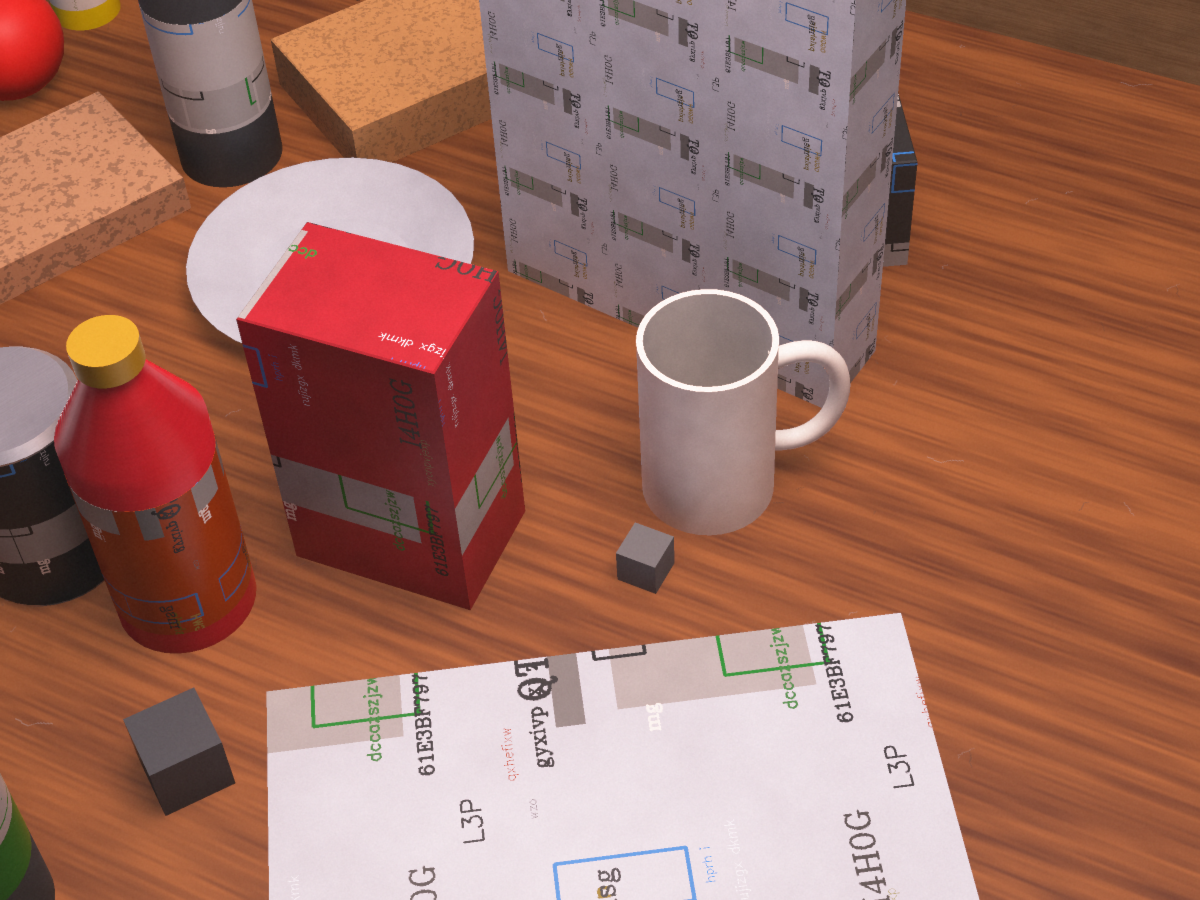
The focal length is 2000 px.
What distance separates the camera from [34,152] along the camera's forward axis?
114.4 centimetres

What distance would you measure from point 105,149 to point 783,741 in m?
0.536

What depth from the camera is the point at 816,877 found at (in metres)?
0.847

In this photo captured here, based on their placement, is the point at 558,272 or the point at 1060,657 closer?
the point at 1060,657

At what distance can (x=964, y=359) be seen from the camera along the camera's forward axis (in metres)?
1.040

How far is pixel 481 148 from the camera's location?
3.831ft

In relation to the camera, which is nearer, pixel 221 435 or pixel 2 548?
pixel 2 548

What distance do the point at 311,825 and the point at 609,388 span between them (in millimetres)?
287

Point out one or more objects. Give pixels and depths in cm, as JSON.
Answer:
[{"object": "box", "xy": [388, 410], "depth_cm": 85.4}, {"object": "block", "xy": [179, 751], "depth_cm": 86.3}]

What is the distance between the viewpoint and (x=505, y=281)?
109.3 centimetres

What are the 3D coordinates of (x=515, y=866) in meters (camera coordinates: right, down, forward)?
(-0.036, 0.178, 0.857)

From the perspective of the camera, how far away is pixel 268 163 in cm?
115.8

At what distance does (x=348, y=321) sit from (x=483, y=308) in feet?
0.190

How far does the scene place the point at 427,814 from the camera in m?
0.875

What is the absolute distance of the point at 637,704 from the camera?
0.908 m

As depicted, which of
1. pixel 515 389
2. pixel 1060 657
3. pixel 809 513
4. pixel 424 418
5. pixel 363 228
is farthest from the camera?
pixel 363 228

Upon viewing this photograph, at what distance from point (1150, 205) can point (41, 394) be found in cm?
60.6

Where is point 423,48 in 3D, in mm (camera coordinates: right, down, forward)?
(-104, -236, 1175)
